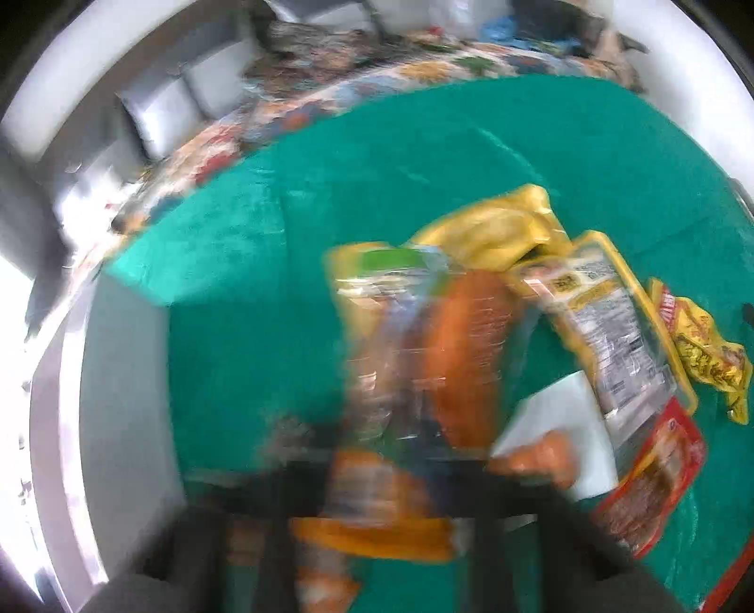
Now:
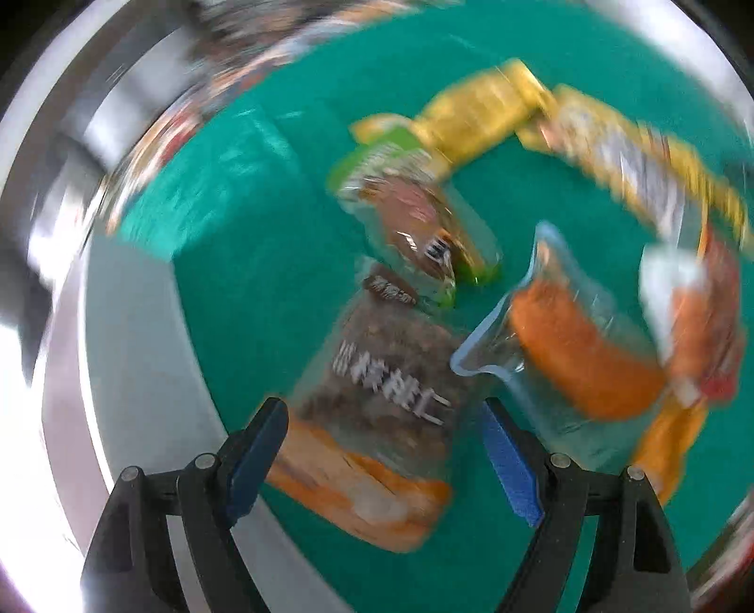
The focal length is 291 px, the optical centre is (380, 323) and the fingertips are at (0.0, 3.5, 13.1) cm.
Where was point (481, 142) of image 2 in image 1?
[468, 276]
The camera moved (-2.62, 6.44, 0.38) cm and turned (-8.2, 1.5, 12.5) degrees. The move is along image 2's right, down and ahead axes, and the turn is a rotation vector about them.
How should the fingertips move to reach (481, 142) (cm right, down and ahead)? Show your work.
Match in image 1: (468, 276)
Lens distortion: too large to triangulate
Depth ≈ 16.1 cm
Right of the camera ≈ 6.9 cm
Down from the camera ≈ -12.3 cm
From the fingertips = (right, down, depth) - fingertips = (6.9, -12.3, 16.1) - (0.0, 3.5, 13.1) = (6.9, -15.8, 3.0) cm
Between the fingers? no
